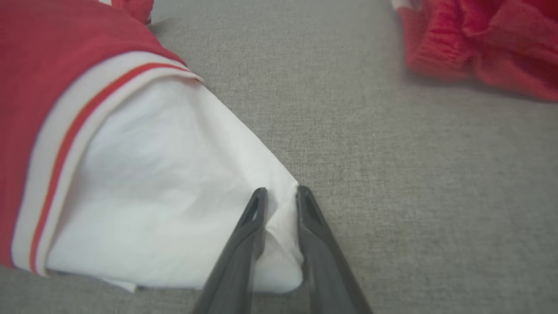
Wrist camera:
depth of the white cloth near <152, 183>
It's 0.080 meters away.
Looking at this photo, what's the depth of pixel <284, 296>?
I'd estimate 0.072 meters.
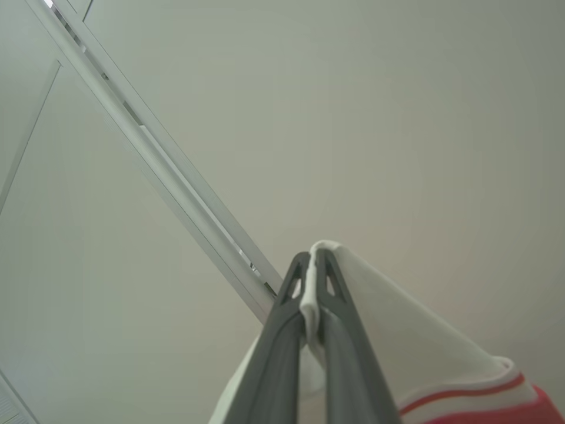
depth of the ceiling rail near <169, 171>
It's 0.442 meters away.
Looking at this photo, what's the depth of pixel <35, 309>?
I'd estimate 0.645 meters.
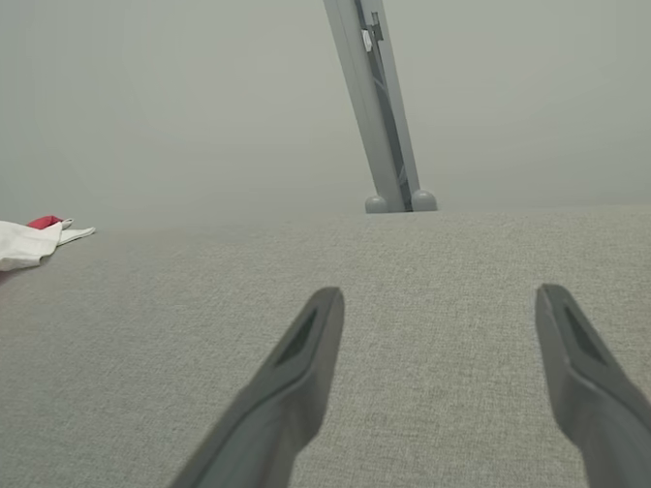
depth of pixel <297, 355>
It's 0.089 meters away.
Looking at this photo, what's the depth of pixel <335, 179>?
I'd estimate 0.771 meters.
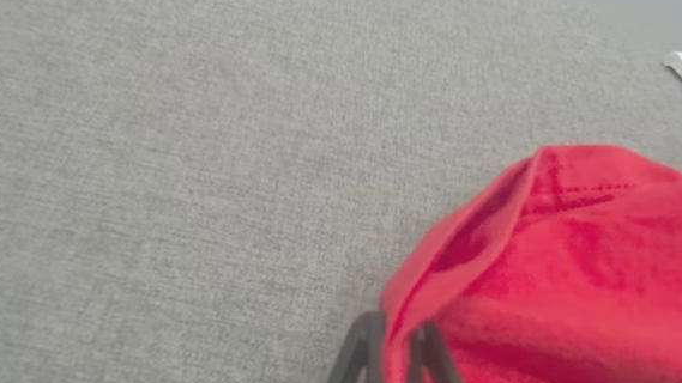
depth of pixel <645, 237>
It's 0.131 meters away.
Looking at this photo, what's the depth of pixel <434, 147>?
I'd estimate 0.182 meters.
